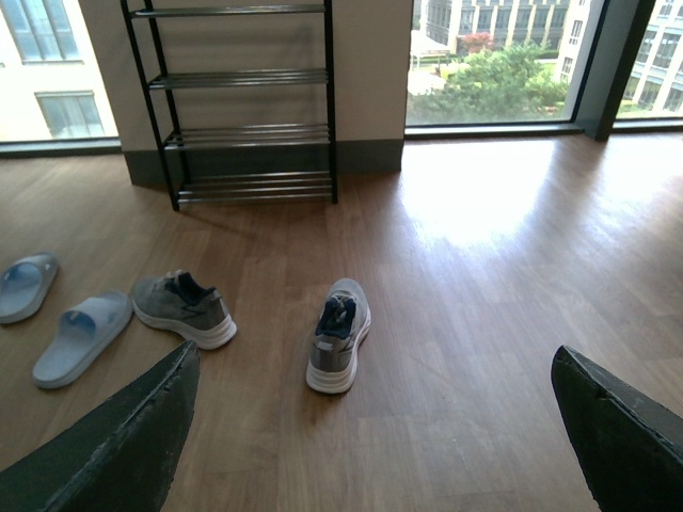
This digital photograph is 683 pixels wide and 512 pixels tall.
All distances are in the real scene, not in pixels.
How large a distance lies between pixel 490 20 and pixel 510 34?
0.105m

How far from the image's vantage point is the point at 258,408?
69.3 centimetres

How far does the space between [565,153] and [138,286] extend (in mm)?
1604

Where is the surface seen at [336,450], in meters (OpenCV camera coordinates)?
(-0.008, 0.282, 0.630)

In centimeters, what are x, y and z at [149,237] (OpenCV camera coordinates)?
(-52.6, -6.5, 116.0)

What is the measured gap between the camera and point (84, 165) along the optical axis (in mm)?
1621

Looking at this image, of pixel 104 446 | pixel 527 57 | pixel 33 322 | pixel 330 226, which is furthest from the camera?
pixel 527 57

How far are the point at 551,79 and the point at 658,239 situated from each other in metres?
0.981

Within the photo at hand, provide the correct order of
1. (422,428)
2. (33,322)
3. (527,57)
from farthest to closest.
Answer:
(527,57), (33,322), (422,428)

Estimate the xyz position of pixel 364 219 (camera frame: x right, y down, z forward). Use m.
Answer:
(0.065, -0.122, 1.235)

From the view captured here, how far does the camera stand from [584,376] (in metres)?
0.087

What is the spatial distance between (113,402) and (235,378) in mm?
709

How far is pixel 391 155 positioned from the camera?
148.2cm

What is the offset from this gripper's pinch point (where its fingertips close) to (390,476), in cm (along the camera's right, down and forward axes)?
(6.0, 28.1, 49.5)

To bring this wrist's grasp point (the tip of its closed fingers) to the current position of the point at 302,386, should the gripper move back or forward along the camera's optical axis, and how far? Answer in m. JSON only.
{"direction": "forward", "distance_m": 0.626}

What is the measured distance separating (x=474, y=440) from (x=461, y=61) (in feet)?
5.181

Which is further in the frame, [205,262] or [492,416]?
[205,262]

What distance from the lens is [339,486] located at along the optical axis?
0.584m

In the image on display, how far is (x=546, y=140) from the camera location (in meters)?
1.798

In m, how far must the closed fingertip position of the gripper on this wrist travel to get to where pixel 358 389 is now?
0.651

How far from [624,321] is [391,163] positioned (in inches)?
35.03

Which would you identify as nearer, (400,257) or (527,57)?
(400,257)

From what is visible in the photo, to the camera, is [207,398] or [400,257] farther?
[400,257]

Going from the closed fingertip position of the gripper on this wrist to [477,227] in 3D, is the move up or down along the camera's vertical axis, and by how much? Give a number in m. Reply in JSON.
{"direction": "up", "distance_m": 0.116}

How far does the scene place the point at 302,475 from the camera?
602 millimetres

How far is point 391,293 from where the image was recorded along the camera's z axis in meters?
0.935

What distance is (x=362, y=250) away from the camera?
3.575ft
